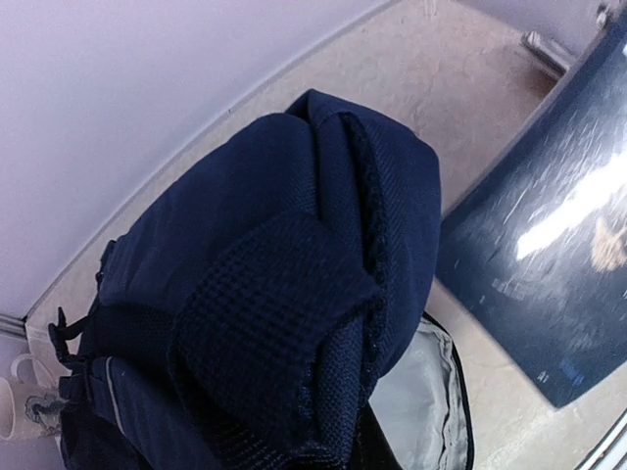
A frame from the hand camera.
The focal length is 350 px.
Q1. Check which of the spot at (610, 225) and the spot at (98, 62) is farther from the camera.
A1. The spot at (98, 62)

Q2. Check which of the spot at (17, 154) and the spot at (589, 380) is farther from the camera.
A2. The spot at (17, 154)

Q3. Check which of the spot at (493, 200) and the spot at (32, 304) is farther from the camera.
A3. The spot at (32, 304)

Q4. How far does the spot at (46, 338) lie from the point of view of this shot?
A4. 505 mm

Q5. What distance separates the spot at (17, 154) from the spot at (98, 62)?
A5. 188 mm

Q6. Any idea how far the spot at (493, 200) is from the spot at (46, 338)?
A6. 729 mm

